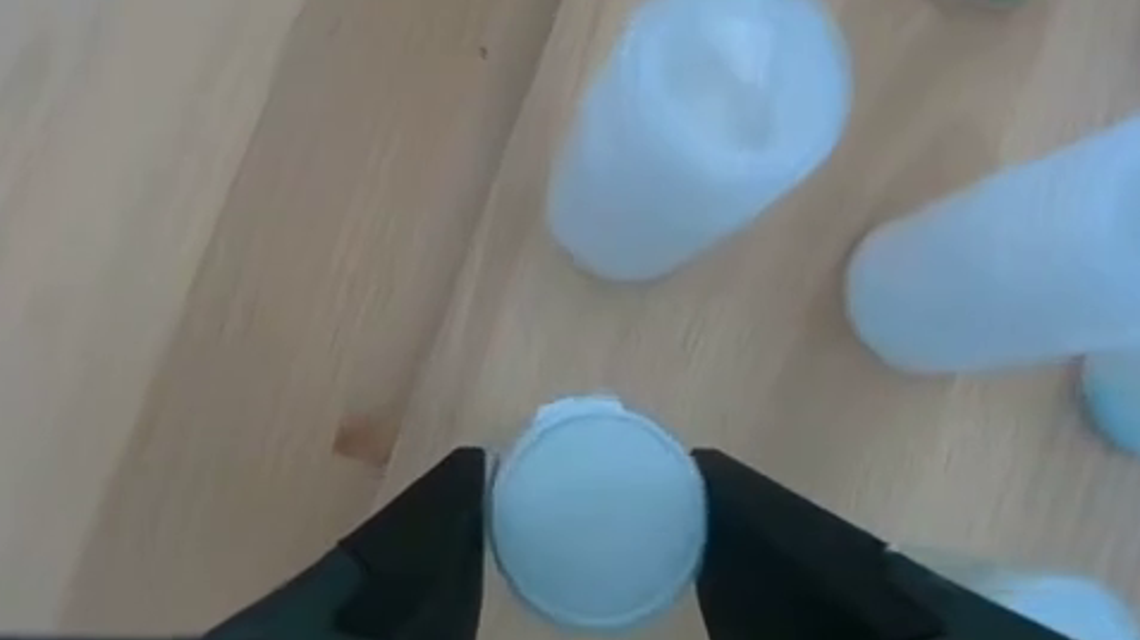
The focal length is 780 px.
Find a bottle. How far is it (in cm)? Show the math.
Pixel: (715, 106)
Endpoints: (620, 44), (768, 207)
Apparent span = sqrt((768 - 620)^2 + (207 - 44)^2) = 220 px
True span ≈ 3.0 cm
Depth = focal length * true span / apparent span = 780 * 3.0 / 220 = 10.6 cm
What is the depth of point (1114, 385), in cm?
15.7
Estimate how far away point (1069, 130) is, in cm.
17.8
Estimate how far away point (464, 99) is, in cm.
20.6
